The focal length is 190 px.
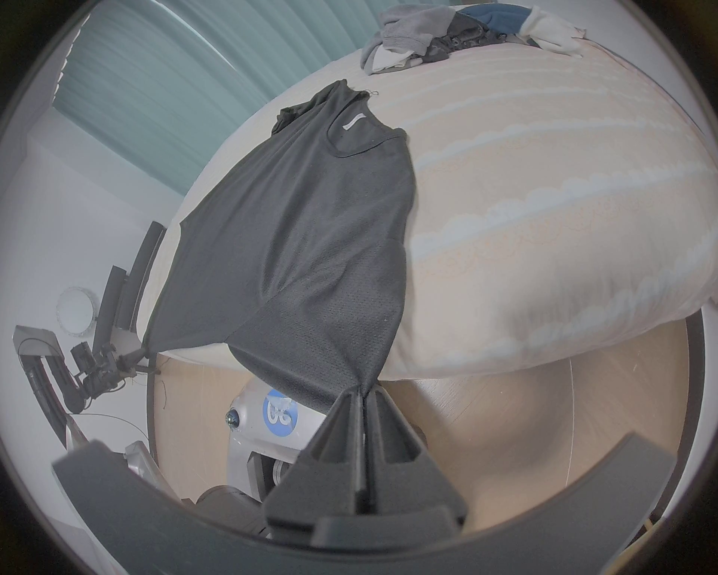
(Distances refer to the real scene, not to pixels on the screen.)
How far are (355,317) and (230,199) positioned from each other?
0.33 meters

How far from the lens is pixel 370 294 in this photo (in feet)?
0.35

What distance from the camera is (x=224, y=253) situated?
227mm

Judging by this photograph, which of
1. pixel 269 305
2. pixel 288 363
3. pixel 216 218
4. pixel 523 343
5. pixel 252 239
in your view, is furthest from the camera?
pixel 216 218

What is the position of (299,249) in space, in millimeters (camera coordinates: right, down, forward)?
(-49, -32, 154)

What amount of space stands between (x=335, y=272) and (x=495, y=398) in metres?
0.46

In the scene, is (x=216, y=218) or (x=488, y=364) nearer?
(x=488, y=364)

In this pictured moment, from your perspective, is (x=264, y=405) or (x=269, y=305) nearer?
(x=269, y=305)

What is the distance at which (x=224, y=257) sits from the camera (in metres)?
0.22

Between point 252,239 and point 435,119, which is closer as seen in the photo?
point 435,119

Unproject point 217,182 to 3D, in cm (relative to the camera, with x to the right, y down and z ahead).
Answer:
(-41.3, -30.6, 44.6)

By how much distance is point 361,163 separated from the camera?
0.539 feet

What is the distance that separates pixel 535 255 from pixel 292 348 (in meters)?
0.15

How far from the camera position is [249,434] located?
0.31 metres

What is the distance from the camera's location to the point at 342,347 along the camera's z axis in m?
0.10

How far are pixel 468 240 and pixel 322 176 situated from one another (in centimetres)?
15.9

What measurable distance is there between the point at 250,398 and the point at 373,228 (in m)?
0.43

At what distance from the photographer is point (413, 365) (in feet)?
0.37

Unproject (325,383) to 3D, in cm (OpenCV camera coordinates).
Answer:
(-1.8, 5.4, 10.3)

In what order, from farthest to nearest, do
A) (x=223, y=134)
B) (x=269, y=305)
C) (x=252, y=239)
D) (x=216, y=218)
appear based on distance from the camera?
(x=223, y=134), (x=216, y=218), (x=252, y=239), (x=269, y=305)

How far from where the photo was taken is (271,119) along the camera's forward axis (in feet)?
1.53

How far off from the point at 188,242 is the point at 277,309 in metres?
0.41

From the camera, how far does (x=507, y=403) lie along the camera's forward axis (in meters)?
0.33
